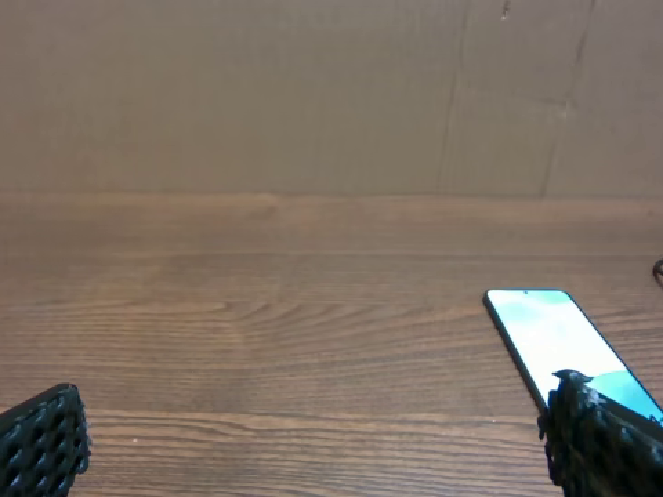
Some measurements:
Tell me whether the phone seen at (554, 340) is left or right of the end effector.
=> I'd say right.
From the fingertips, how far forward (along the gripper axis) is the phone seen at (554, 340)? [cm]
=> 21.2 cm along the approach axis.
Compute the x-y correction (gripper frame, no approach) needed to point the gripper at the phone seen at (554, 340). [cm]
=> Shift 19.7 cm right and 14.5 cm down.
